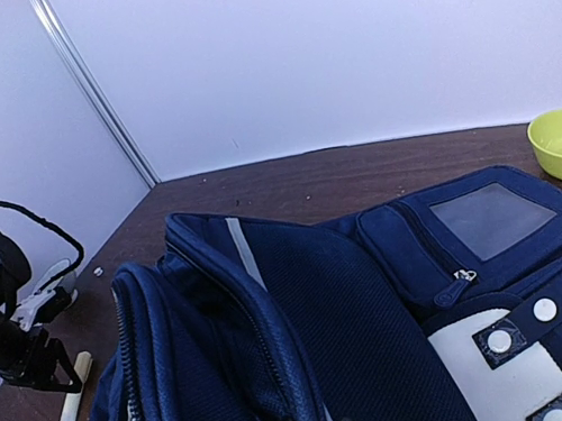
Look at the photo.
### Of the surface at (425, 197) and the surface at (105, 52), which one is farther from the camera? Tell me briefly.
The surface at (105, 52), it's more distant.

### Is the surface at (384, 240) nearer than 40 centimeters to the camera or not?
Yes

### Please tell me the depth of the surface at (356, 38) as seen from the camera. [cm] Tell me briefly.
Maybe 54.0 centimeters.

